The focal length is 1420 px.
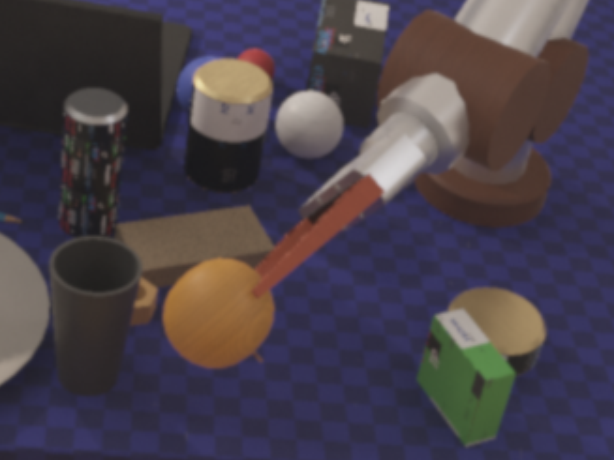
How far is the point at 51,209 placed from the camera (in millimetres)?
1299

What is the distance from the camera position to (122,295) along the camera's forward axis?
1.055 metres

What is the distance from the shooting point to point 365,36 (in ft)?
4.829

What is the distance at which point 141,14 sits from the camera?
1.199 m

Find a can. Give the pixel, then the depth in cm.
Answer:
(228, 126), 130.5 cm

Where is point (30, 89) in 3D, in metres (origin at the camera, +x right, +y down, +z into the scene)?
(-0.258, -0.132, 1.324)

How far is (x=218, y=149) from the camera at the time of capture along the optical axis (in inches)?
52.01

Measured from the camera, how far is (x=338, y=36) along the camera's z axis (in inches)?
57.62

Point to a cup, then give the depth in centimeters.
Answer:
(92, 316), 105.7 centimeters

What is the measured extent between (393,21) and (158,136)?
1.385 feet

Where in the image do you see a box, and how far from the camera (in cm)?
(348, 55), 143.6 cm

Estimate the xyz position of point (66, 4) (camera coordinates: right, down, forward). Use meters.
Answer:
(-0.203, -0.190, 1.196)

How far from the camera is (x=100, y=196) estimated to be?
123.8 centimetres

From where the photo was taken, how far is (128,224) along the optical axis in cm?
126.1
